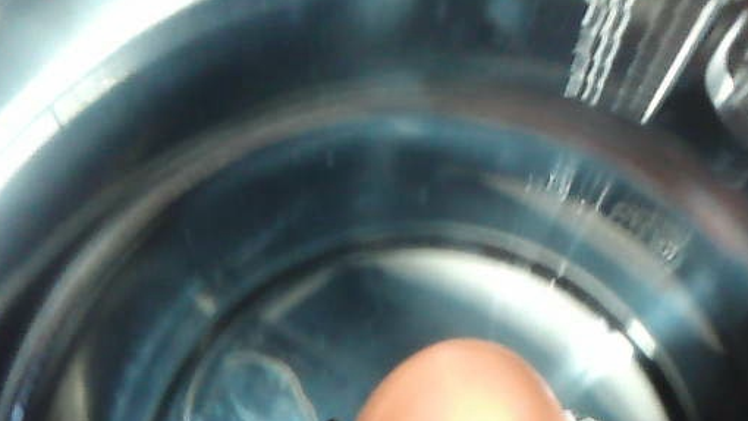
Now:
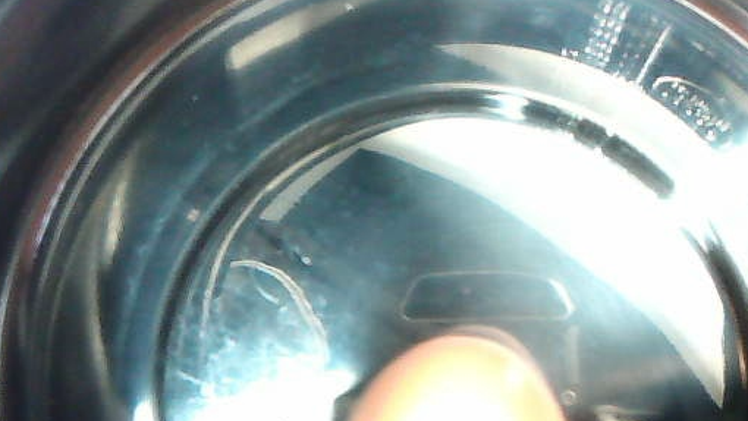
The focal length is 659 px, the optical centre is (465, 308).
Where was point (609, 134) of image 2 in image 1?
[559, 274]
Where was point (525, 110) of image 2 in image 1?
[490, 248]
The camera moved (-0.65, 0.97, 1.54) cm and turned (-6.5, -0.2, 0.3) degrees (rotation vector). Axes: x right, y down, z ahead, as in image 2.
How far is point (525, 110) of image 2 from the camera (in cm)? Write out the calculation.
In image 1: (490, 248)
Lens distortion: small
With the camera's turn undone = (490, 248) rotated by (6.5, 0.2, -0.3) degrees = (492, 171)
Disparity in y = 171 - 110 = 61 px
Pixels from centre = 171 - 308 = -137 px
Depth = (focal length * move down - pixels from centre * move ahead) / disparity = (659 * 0.97 - (-137) * 1.54) / 61 = (639.23 - (-210.98)) / 61 = 850.21 / 61 = 13.9 cm
